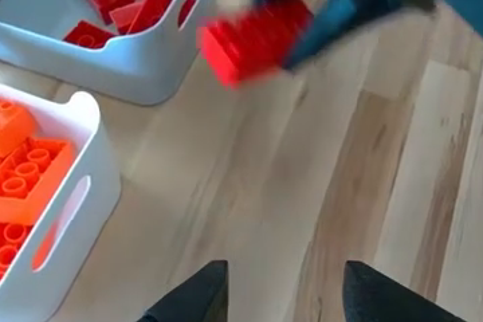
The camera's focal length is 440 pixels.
Prompt: I'd like to know the width of the red block at pixel (244, 42).
Response: 2.9 cm

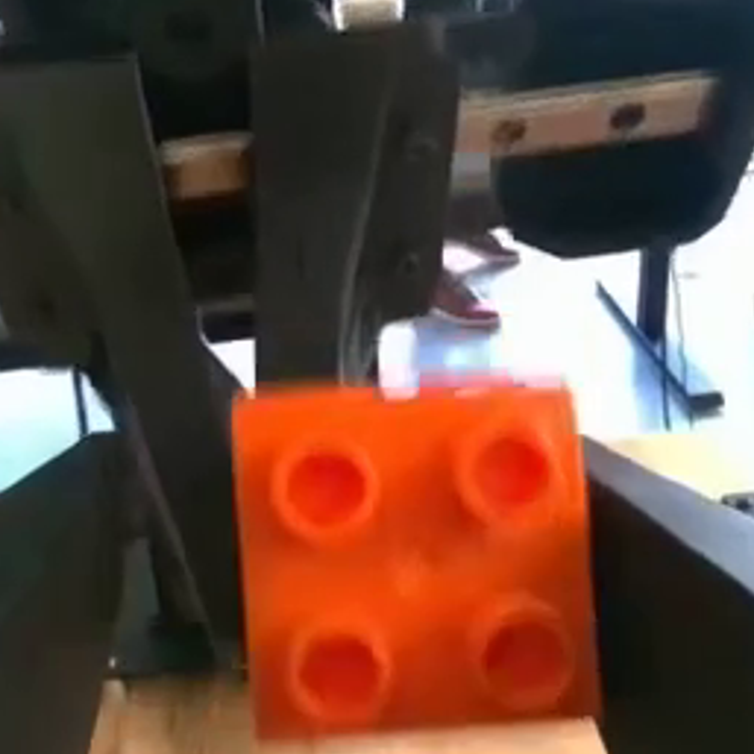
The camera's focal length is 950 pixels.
Prompt: I'd like to know the width of the orange block.
Response: 3.2 cm

